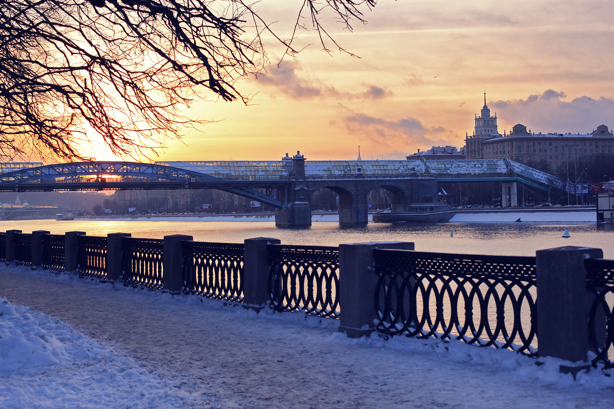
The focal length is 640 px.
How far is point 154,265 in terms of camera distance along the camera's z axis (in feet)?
42.8

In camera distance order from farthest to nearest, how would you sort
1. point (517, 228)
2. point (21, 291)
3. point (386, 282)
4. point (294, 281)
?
point (517, 228)
point (21, 291)
point (294, 281)
point (386, 282)

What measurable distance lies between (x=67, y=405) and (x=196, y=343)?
8.79 ft

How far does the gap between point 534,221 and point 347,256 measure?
75941 millimetres

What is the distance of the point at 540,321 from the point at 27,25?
743 centimetres

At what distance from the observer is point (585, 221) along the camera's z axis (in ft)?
242

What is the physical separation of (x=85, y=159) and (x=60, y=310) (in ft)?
8.67

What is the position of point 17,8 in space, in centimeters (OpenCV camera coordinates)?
(-400, -269, 880)

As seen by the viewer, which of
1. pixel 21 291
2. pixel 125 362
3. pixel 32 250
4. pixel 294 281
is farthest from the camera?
pixel 32 250

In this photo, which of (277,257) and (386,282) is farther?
(277,257)

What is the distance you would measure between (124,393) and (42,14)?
534 cm

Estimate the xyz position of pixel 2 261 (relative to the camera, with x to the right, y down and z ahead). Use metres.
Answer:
(-10.47, 1.96, 21.99)

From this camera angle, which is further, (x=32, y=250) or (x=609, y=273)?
(x=32, y=250)

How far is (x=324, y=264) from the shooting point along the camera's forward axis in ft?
28.9

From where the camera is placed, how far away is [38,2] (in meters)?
7.92

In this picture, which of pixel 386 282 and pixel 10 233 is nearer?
pixel 386 282

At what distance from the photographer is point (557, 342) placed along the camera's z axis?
5.88m

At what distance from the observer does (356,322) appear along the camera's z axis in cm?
772

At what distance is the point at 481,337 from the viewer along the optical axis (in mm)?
9822

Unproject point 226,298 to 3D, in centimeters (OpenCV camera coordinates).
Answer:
(-136, 160, 1081)

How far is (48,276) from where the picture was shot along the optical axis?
55.3 ft

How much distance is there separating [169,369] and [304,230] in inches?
2630

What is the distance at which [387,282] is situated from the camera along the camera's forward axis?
25.7ft
